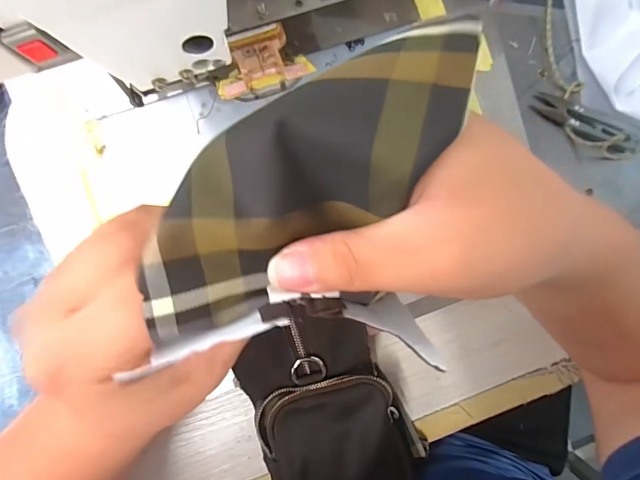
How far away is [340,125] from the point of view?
0.425ft

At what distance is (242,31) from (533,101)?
26.6cm

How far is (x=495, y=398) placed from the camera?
33.4cm

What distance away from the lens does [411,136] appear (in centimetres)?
11.6

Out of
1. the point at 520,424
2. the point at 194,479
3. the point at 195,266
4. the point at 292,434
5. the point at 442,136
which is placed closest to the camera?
the point at 442,136

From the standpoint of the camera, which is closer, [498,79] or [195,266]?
[195,266]

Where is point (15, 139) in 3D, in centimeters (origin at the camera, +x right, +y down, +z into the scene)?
(-26.0, -8.7, 35.0)

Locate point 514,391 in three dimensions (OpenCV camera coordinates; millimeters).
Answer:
(184, 143, 334)

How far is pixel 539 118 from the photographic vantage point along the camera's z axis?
1.091ft

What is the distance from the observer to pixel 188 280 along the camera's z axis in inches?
5.40

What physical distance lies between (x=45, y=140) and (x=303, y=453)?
360mm

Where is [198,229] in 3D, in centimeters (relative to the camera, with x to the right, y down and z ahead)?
(-4.2, -0.4, 13.5)

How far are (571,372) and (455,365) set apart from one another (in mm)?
112

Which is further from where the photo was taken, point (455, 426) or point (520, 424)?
point (520, 424)

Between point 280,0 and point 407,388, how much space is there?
352 millimetres

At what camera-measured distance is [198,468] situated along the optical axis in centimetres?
34.4

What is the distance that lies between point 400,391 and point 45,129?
0.404 m

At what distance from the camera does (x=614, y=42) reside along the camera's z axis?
31.9 cm

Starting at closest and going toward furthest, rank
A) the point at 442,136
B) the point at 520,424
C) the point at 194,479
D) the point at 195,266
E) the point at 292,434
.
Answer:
the point at 442,136, the point at 195,266, the point at 292,434, the point at 194,479, the point at 520,424

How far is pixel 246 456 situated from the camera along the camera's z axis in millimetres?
340

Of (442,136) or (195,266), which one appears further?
(195,266)

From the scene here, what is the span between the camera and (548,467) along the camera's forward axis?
450mm

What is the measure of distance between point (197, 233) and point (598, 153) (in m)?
0.362
